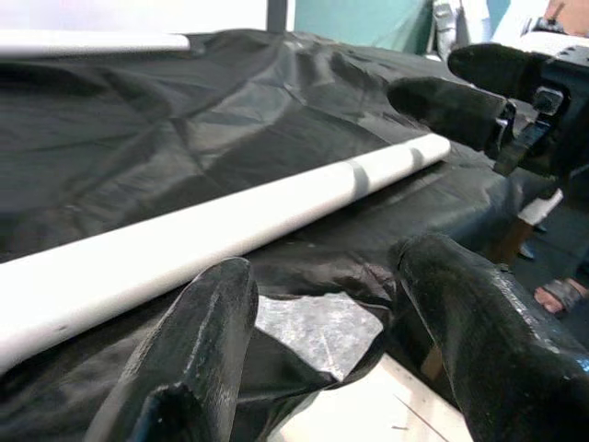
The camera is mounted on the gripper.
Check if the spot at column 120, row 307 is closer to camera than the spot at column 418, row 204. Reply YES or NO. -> YES
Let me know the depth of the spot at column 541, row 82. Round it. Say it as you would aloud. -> seventeen centimetres
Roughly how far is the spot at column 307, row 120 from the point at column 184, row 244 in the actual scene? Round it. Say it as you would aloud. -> twenty-five centimetres
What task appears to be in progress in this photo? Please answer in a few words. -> Robotic handling of white tubes
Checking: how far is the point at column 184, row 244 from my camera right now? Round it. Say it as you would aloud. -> sixteen centimetres
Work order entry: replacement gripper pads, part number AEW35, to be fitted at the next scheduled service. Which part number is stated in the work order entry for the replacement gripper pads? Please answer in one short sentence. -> The part number stated is AEW35.
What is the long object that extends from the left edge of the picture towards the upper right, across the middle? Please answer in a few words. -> A white cylindrical tube
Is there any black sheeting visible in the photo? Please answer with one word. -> Yes
